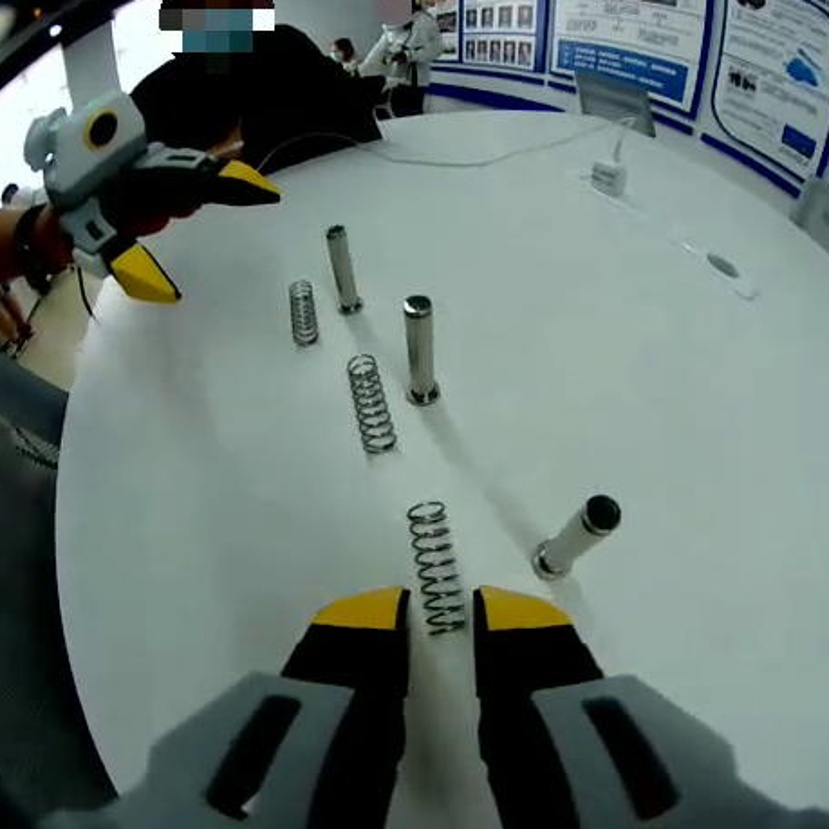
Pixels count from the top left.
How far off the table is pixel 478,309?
approx. 0 mm
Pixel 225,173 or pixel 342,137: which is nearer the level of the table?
pixel 342,137
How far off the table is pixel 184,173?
approx. 103 mm
